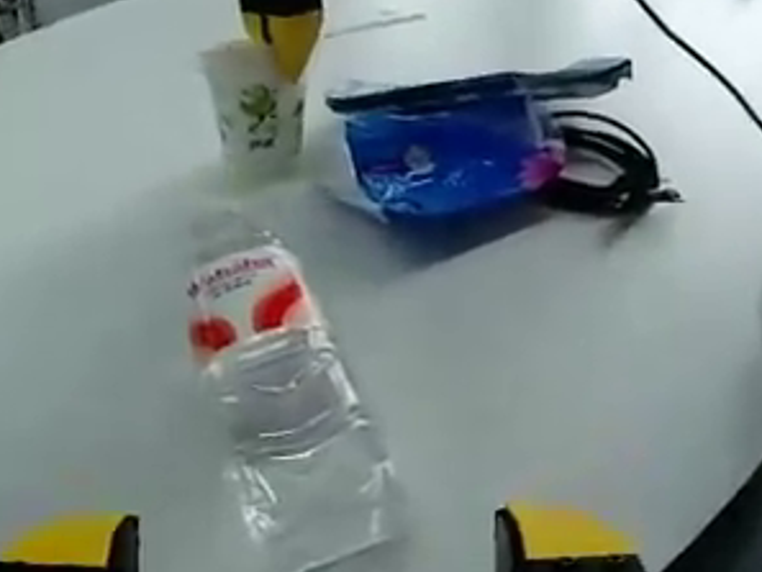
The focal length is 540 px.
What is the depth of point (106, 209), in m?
0.356
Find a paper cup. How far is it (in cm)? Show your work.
Position in the image: (257, 103)
Endpoints: (216, 118), (303, 97)
Size in pixels = sqrt((303 - 216)^2 + (118 - 97)^2) = 89 px
Physical size: about 5.7 cm
Distance = focal length * physical size / size in pixels = 540 * 5.7 / 89 = 34.6 cm
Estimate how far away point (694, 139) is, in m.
0.354
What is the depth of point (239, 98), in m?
0.319
